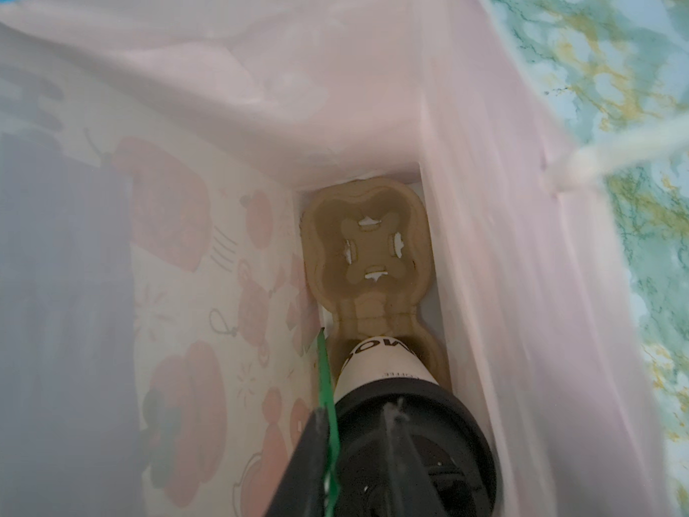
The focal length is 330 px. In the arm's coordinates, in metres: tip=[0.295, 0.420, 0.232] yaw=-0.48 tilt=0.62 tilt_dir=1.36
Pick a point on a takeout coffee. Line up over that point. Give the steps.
Takeout coffee: at (385, 366)
Spot straight below the gripper: (387, 337)
Error right in the image ≈ 0.004 m
Error up in the image ≈ -0.005 m
Image right, in the arm's axes = (cos(yaw), sin(yaw)) = (cos(-0.48), sin(-0.48)) = (0.887, -0.462)
Image up, in the arm's axes = (-sin(yaw), cos(yaw)) = (0.462, 0.887)
Move = error right * image right + error up * image up = 0.004 * (0.887, -0.462) + (-0.005) * (0.462, 0.887) = (0.001, -0.006) m
Goal = tip + move = (0.295, 0.420) + (0.001, -0.006) = (0.296, 0.414) m
Length of the move = sqrt(0.001^2 + (-0.006)^2) = 0.006 m
Lined up to begin with (within 0.02 m)? 0.006 < 0.02, so yes
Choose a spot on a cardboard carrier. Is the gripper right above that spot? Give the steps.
Cardboard carrier: at (368, 249)
Spot straight below the gripper: (387, 337)
Error right in the image ≈ -0.020 m
Error up in the image ≈ 0.064 m
Image right, in the arm's axes = (cos(yaw), sin(yaw)) = (cos(-0.48), sin(-0.48)) = (0.887, -0.462)
Image up, in the arm's axes = (-sin(yaw), cos(yaw)) = (0.462, 0.887)
Move = error right * image right + error up * image up = -0.020 * (0.887, -0.462) + 0.064 * (0.462, 0.887) = (0.012, 0.066) m
Goal = tip + move = (0.295, 0.420) + (0.012, 0.066) = (0.307, 0.486) m
Length of the move = sqrt(0.012^2 + 0.066^2) = 0.067 m
Lined up (within 0.02 m)? 0.067 >= 0.02, so no
